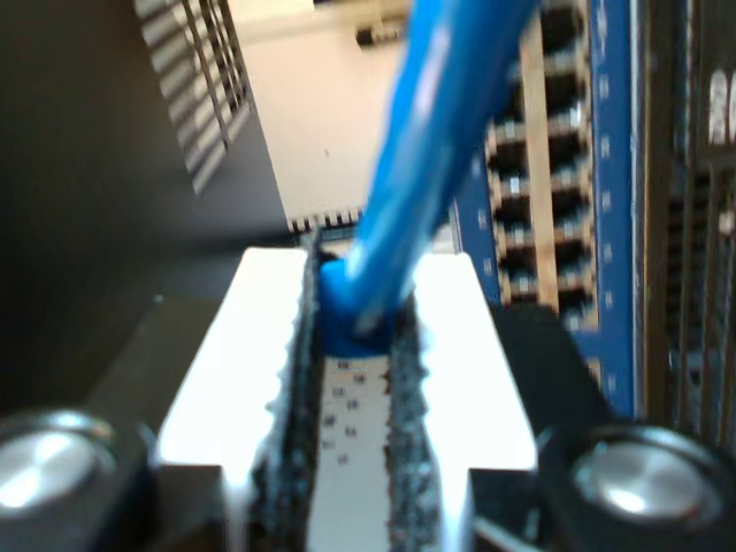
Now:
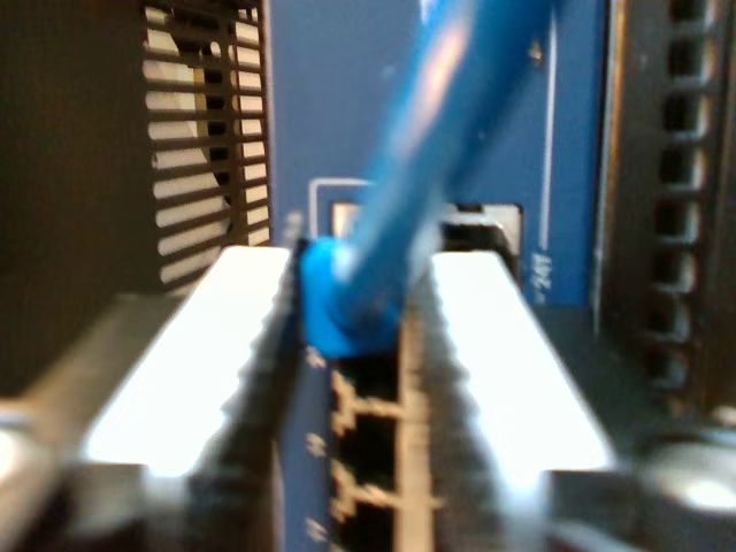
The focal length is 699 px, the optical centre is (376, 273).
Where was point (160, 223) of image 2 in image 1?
[164, 97]
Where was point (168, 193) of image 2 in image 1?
[161, 68]
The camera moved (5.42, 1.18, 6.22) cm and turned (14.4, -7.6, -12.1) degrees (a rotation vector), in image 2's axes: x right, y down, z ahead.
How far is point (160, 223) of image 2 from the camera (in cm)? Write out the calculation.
Match in image 1: (164, 97)
Lens distortion: small
Corrected for the turn = (164, 97) rotated by (-14.4, 7.6, 12.1) degrees = (288, 249)
Shift in x = 288 - 160 = 128 px
Pixels from centre = 288 - 376 = -88 px
Depth = (focal length · move right - pixels from centre · move ahead) / shift = (699 · 5.42 - (-88) · 6.22) / 128 = (3788.58 - (-547.36)) / 128 = 4335.94 / 128 = 33.9 cm
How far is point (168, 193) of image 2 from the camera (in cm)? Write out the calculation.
Match in image 1: (161, 68)
Lens distortion: small
Corrected for the turn = (161, 68) rotated by (-14.4, 7.6, 12.1) degrees = (292, 224)
Shift in x = 292 - 168 = 124 px
Pixels from centre = 292 - 376 = -84 px
Depth = (focal length · move right - pixels from centre · move ahead) / shift = (699 · 5.42 - (-84) · 6.22) / 124 = (3788.58 - (-522.48)) / 124 = 4311.06 / 124 = 34.8 cm
